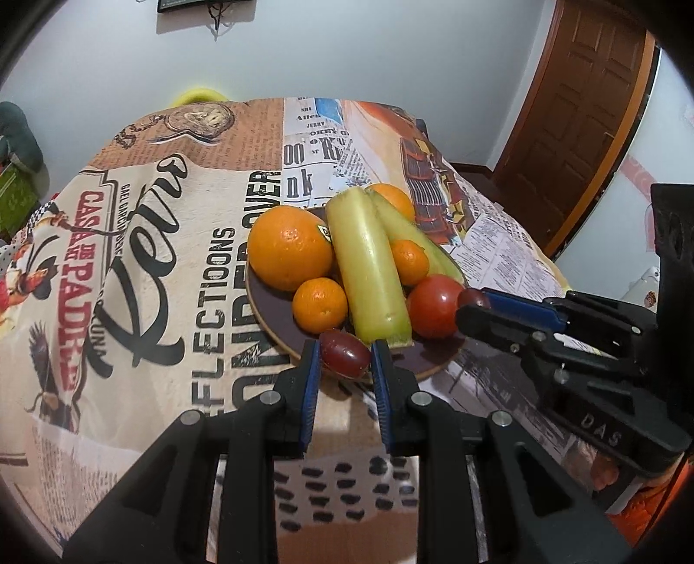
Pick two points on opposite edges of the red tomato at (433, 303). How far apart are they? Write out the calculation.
Real size ~ 4.7 cm
Edges: (428, 338), (438, 274)
Size in pixels = sqrt((438 - 428)**2 + (338 - 274)**2) = 65 px
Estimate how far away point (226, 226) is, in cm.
24.6
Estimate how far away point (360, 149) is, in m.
0.379
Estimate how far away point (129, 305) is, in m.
0.162
